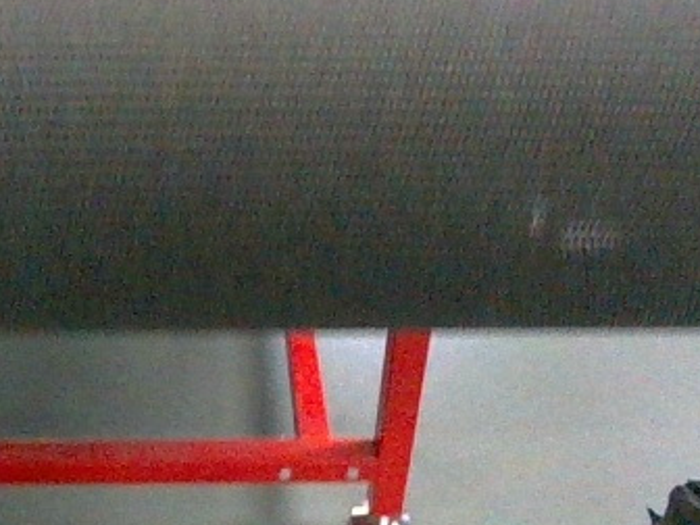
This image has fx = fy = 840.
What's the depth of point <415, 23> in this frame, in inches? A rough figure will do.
7
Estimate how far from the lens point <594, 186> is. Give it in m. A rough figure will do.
0.17
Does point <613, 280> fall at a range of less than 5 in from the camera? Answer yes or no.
no
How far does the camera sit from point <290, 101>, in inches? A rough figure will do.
6
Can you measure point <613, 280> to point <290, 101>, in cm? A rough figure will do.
8
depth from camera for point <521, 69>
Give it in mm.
172
